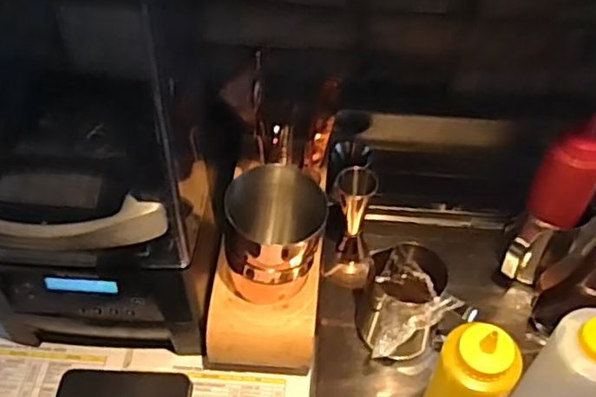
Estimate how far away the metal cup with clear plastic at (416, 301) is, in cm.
68.7
